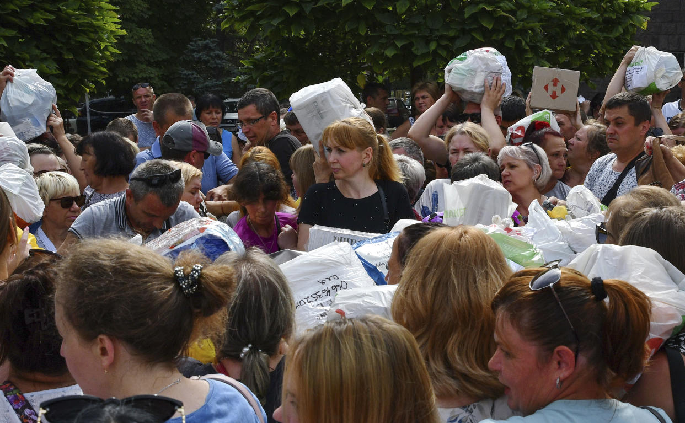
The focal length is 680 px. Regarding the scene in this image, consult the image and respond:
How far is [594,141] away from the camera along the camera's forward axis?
5797 mm

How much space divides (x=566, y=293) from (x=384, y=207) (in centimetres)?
210

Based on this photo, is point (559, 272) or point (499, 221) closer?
point (559, 272)

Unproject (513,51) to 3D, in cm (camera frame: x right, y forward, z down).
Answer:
(197, 784, -184)

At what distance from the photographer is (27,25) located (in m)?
7.16

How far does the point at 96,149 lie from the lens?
4.34m

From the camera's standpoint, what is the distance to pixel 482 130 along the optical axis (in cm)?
527

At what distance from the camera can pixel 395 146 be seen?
520cm

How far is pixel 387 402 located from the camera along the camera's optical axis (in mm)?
1668

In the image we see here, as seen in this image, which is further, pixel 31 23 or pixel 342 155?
pixel 31 23

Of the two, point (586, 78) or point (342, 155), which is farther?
point (586, 78)

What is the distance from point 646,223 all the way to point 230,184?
10.9ft

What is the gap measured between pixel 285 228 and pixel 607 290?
2.50 metres

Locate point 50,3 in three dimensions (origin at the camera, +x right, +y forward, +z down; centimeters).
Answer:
(-312, 729, -222)

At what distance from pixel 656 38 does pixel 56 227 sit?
14.4 metres

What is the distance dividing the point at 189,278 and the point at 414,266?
0.84 metres

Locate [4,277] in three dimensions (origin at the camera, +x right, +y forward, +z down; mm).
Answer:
(-1430, 2891, 280)

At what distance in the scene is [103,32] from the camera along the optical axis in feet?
25.3

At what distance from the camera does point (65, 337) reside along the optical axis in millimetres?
1859

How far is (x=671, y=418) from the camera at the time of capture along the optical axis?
2139 millimetres

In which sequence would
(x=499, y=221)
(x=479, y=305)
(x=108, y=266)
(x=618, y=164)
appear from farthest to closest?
(x=618, y=164) → (x=499, y=221) → (x=479, y=305) → (x=108, y=266)

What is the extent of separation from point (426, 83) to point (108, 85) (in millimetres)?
13383

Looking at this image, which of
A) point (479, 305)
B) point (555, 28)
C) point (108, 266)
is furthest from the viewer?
point (555, 28)
